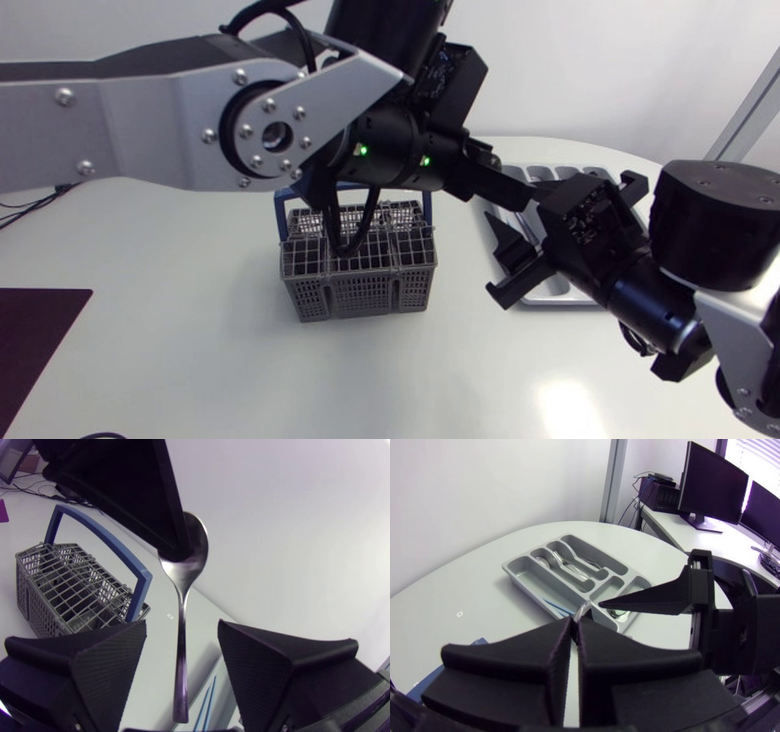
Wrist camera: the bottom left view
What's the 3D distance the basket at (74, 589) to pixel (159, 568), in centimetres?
52.8 centimetres
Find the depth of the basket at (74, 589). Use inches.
8.6 inches
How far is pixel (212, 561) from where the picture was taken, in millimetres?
736 millimetres
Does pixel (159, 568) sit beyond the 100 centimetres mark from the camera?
no
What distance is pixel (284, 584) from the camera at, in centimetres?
65.7 centimetres
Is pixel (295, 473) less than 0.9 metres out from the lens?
yes
